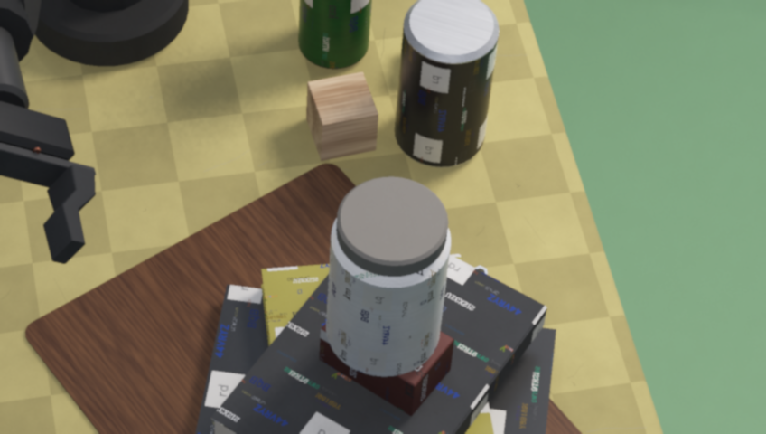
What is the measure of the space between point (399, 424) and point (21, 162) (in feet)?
0.995

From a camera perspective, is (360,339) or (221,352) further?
(221,352)

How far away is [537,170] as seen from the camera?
5.489 feet

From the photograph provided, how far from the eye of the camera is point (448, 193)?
1.656 m

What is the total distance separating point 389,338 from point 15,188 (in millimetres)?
364

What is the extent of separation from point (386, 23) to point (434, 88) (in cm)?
16.9

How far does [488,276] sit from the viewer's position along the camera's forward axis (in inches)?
60.75

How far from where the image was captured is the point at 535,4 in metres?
2.804

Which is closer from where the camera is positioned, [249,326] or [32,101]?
[249,326]

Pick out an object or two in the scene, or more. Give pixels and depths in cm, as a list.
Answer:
- block (341,116): 164.1 cm
- jar (387,276): 136.0 cm

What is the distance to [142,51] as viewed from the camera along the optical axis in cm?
170.5

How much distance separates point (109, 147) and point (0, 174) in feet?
1.071

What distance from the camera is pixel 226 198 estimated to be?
5.390 ft

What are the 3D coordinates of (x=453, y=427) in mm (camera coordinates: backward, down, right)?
(-1470, 133, 45)

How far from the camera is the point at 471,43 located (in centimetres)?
158.0

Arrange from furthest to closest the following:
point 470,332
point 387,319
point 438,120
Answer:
point 438,120, point 470,332, point 387,319

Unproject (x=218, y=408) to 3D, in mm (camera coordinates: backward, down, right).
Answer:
(-1517, 125, -108)

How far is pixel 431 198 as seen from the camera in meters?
1.381
